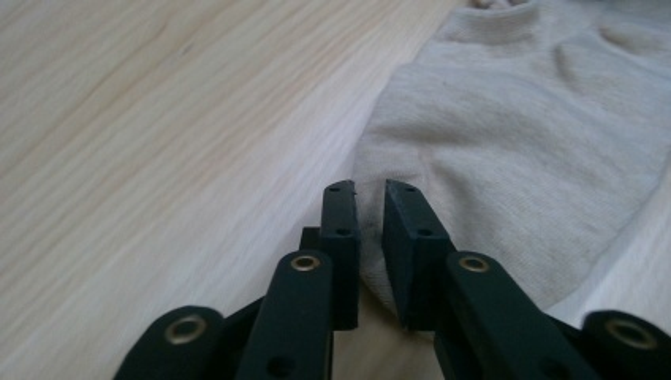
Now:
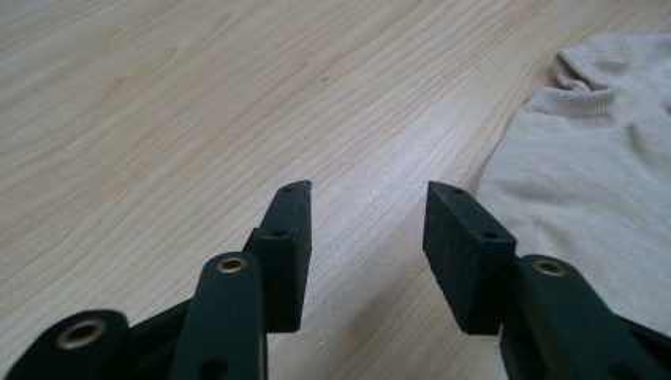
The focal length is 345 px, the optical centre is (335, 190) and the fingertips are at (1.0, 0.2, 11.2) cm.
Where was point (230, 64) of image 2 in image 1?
[67, 29]
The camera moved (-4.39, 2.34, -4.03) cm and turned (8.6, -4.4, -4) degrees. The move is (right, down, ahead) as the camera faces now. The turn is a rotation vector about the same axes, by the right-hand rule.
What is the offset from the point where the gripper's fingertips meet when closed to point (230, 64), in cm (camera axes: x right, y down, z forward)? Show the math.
Same point in image 1: (67, 29)
Lens distortion: small
Without the rotation = (67, 29) rotated by (-8.6, 4.4, 4) degrees = (129, 80)
Parallax in x = 129 − 230 = -101 px
Pixels from centre = 129 − 335 = -206 px
Depth = (focal length × move right − pixels from centre × move ahead) ÷ parallax = (345 × (-4.39) − (-206) × (-4.03)) ÷ (-101) = (-1514.55 − 830.18) ÷ (-101) = -2344.73 ÷ (-101) = 23.2 cm
Right of the camera = (x − centre x) × depth ÷ focal length = (230 − 335) × 23.2 ÷ 345 = -7.1 cm
Down from the camera = (y − centre y) × depth ÷ focal length = (64 − 190) × 23.2 ÷ 345 = -8.5 cm
Offset = (right, down, depth) − fingertips = (-7.1, -8.5, 23.2) − (1.0, 0.2, 11.2) = (-8.1, -8.7, 12.0) cm
Between the fingers? no
